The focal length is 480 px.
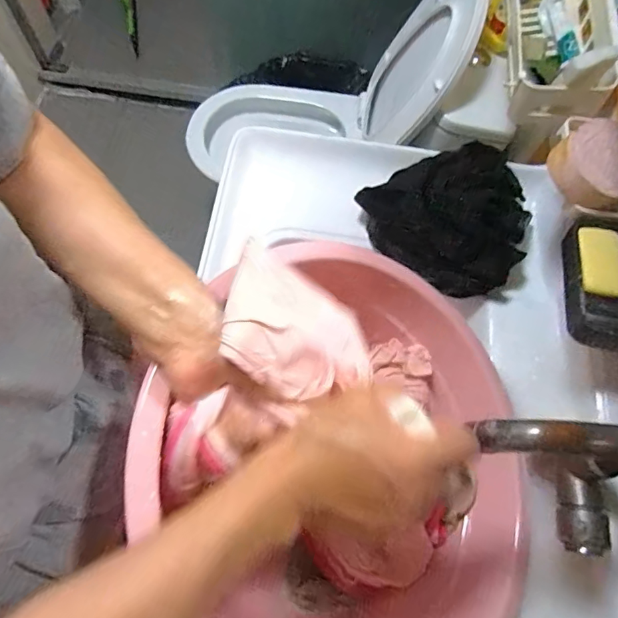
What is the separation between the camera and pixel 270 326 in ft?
1.082

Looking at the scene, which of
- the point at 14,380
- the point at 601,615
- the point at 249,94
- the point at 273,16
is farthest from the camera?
the point at 273,16

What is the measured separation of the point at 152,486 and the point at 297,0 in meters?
1.614

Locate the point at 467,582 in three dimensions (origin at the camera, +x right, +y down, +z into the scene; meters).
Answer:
(0.158, 0.273, 0.509)

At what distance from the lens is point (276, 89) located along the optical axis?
1257 millimetres

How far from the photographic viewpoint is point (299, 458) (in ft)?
1.034

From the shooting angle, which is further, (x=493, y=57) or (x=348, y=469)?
(x=493, y=57)

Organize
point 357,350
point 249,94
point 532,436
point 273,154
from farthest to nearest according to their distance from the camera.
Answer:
1. point 249,94
2. point 273,154
3. point 357,350
4. point 532,436

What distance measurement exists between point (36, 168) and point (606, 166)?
544mm

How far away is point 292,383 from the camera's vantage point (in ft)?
1.116

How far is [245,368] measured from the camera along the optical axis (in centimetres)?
32.7

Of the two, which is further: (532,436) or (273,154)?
(273,154)

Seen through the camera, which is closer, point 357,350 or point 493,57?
point 357,350

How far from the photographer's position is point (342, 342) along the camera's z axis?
36.7cm

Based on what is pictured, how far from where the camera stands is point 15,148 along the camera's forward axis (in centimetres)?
32.1

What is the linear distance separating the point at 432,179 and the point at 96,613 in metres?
0.545

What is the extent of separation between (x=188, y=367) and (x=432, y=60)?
94.4cm

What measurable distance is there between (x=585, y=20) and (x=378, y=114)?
528 mm

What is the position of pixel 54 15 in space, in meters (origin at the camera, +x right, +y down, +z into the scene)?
(-0.981, -1.130, 1.726)

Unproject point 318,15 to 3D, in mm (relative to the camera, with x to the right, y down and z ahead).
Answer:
(32, -949, 1490)

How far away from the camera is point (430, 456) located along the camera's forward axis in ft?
1.059

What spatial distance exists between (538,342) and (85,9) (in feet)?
6.538

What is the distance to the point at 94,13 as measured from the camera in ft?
5.759
